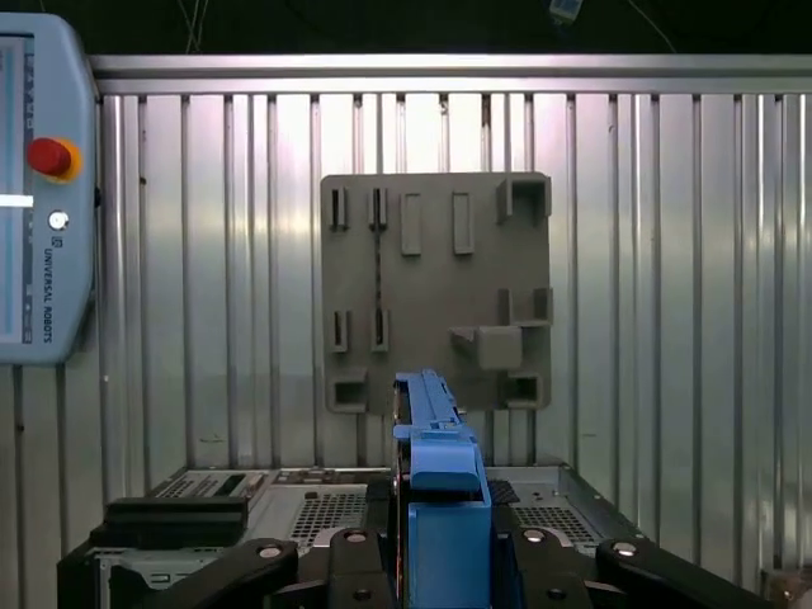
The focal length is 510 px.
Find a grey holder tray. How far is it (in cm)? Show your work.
Position in the image: (435, 260)
Edge pixels: (322, 294), (551, 291)
Size in the image = √((551 - 322)² + (294 - 291)²) = 229 px
True size ≈ 20.3 cm
Distance = focal length · true size / size in the image = 510 · 20.3 / 229 = 45.2 cm
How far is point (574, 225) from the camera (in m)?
0.474
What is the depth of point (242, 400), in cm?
46.8
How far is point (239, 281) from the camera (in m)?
0.467
